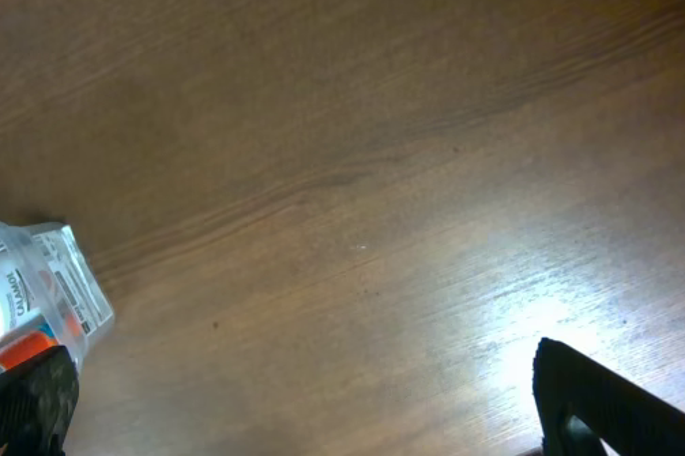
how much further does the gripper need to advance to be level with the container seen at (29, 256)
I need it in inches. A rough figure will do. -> Around 8 inches forward.
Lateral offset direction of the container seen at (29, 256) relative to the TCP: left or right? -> Left, no doubt.
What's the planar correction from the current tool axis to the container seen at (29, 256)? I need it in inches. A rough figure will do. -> Shift 8 inches left and 4 inches down.
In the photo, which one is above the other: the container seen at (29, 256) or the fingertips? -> The container seen at (29, 256) appears above the fingertips in the photo.
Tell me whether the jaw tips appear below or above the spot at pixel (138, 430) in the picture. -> The jaw tips appear above the spot at pixel (138, 430) in the picture.
